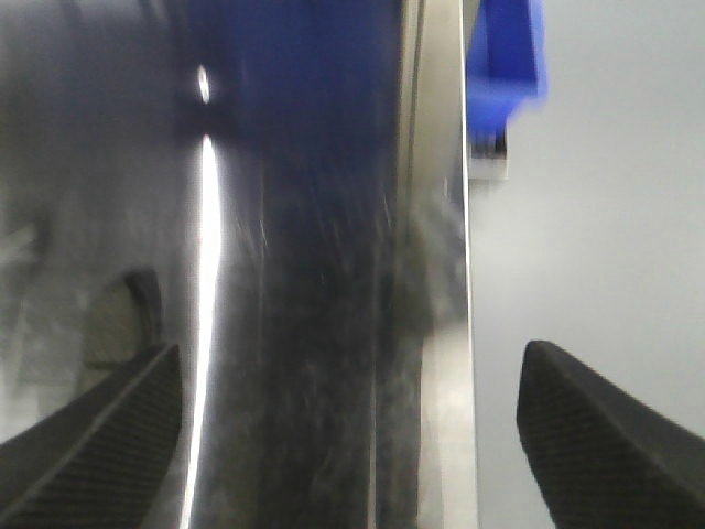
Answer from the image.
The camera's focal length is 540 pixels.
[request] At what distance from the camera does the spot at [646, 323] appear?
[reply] The distance between the lens and the spot at [646, 323] is 42.0 inches.
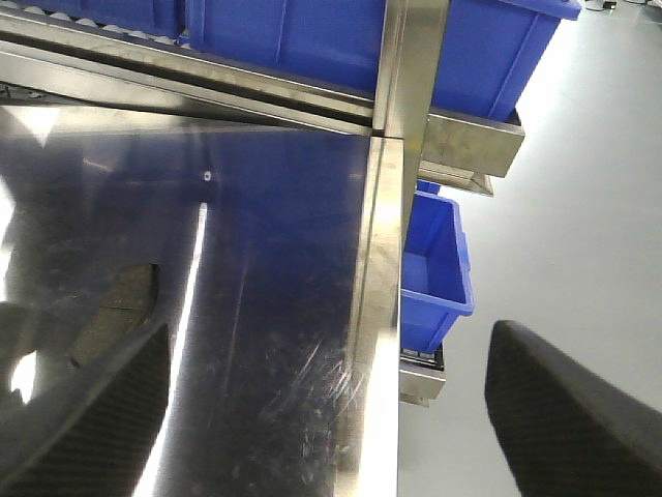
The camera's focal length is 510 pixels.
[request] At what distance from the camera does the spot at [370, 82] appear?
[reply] The distance between the lens and the spot at [370, 82] is 27.1 inches.
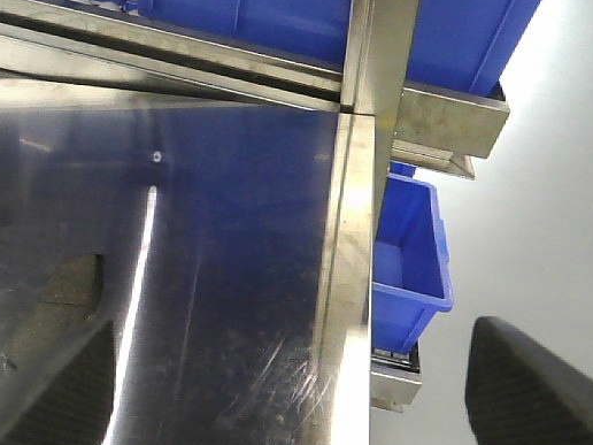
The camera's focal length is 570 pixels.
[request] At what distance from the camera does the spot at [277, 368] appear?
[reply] The distance between the lens and the spot at [277, 368] is 14.7 inches.
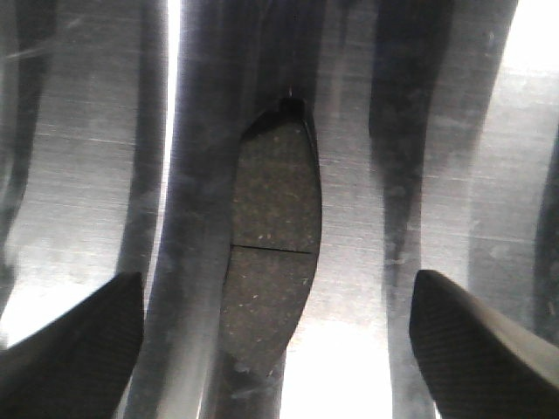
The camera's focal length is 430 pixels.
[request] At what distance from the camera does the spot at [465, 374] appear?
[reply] The distance between the lens and the spot at [465, 374] is 3.6 inches.
